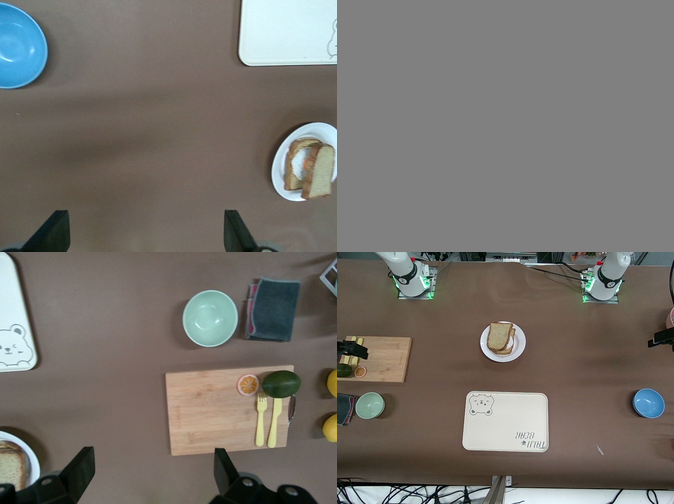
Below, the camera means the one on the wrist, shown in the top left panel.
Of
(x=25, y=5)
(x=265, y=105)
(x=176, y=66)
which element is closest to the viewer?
(x=25, y=5)

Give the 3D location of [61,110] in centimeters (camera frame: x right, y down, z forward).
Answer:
(-21.0, -3.0, 51.1)

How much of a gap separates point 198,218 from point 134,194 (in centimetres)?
18.8

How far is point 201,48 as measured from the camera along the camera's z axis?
0.551m

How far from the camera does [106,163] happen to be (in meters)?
0.569

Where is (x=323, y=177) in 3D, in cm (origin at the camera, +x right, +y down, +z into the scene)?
(39.4, 13.0, 67.2)

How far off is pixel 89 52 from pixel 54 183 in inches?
11.10

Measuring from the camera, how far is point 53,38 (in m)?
0.469

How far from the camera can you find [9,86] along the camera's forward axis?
439mm

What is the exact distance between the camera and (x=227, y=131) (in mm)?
630

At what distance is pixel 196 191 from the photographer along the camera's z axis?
0.655 metres

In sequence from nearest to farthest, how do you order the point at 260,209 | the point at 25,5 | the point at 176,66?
1. the point at 25,5
2. the point at 176,66
3. the point at 260,209

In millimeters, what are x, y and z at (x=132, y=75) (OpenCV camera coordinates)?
(-72, -103, 529)

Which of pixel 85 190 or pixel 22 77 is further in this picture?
pixel 85 190

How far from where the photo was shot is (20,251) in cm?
10.8

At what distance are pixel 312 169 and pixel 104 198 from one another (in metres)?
0.502

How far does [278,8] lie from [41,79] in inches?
20.45

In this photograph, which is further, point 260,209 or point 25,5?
point 260,209

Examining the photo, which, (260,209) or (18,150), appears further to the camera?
(260,209)

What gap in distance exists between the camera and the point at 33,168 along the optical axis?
1.736ft

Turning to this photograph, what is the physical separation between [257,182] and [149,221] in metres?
0.298

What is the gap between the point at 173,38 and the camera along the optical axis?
529mm

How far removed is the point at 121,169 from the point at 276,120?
398mm
